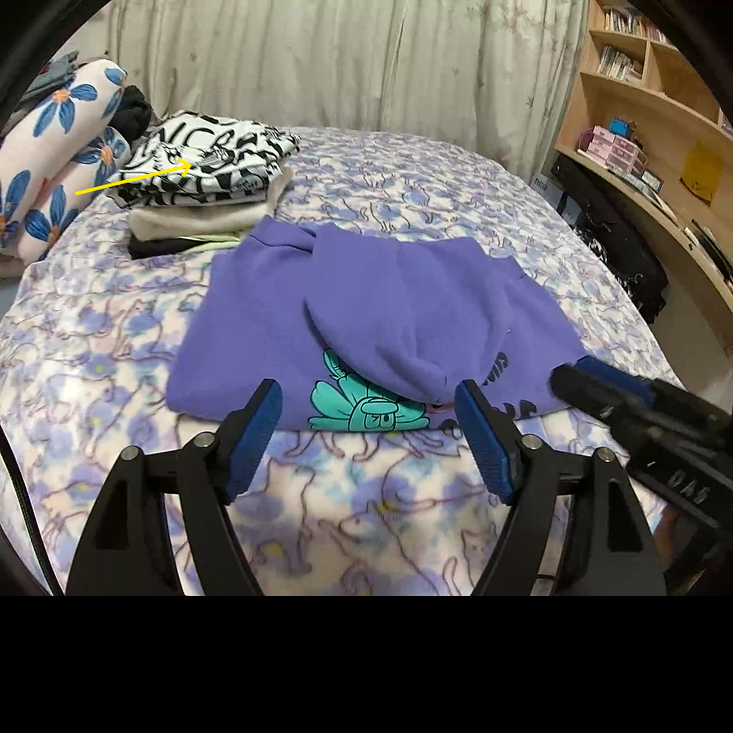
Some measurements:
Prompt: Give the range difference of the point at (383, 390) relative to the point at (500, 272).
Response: -0.182 meters.

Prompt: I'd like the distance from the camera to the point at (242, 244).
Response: 0.344 meters.

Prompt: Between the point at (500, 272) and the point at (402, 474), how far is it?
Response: 0.353 meters.

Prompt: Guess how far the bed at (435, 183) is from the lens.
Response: 0.703 meters.

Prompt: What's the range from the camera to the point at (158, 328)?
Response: 0.275 meters.

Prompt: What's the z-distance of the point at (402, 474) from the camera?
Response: 0.212 meters.

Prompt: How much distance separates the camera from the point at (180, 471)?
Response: 0.058 meters.

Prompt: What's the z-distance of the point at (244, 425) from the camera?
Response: 0.083 meters.

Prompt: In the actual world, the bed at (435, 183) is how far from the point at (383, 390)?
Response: 0.648 meters.

